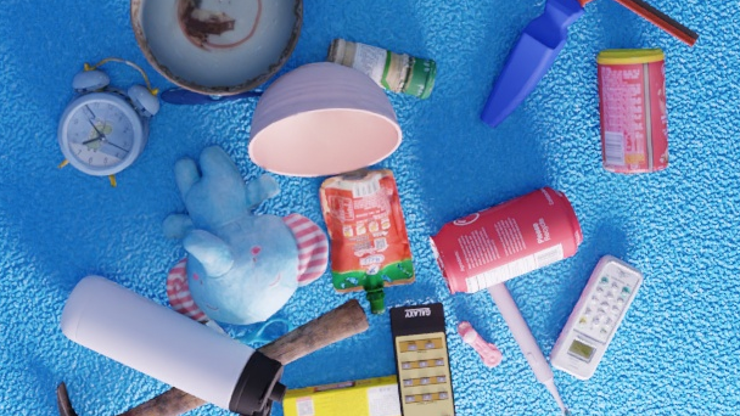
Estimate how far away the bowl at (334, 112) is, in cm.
108.6
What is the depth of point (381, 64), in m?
1.101
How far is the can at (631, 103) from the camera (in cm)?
113.5
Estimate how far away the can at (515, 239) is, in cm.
113.9
